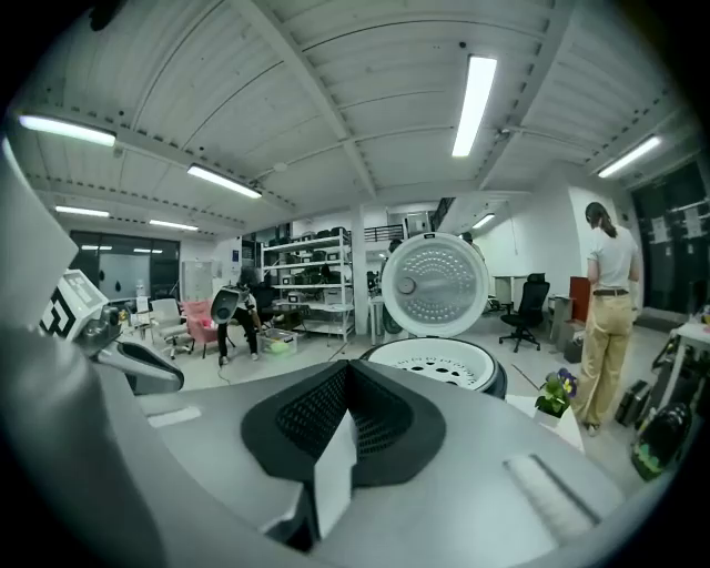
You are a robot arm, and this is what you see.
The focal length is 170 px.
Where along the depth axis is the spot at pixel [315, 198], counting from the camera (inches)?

133.4 inches

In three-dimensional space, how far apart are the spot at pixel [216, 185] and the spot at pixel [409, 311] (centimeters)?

360.6 centimeters

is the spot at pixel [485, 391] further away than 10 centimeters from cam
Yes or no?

yes

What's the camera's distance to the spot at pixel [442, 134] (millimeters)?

1578 millimeters

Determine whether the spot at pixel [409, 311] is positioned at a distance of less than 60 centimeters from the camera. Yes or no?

yes

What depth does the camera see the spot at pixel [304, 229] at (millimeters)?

4962 millimeters

